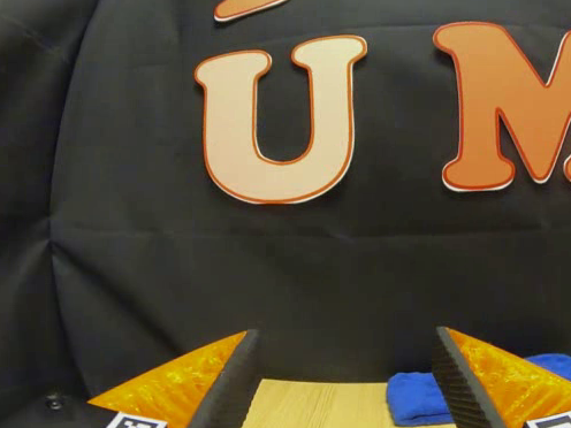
1. I'd like to know the distance between the surface at [92, 214] and the surface at [550, 143]. Measure in meters.
~0.829 m
2. I'd like to know the distance between the surface at [335, 329] and the surface at [316, 94]. Measure in meters.
~0.451 m
3. I'd like to know the distance between the surface at [357, 157] and the surface at [245, 283]. Measure in meters.
~0.307 m
4. What's the camera depth reading for the surface at [316, 94], in meters?
~0.571 m
5. Quick one: depth of the surface at [245, 283], in meters?
~0.625 m
6. camera to the surface at [550, 143] distance pls
Measure in meters.
~0.452 m
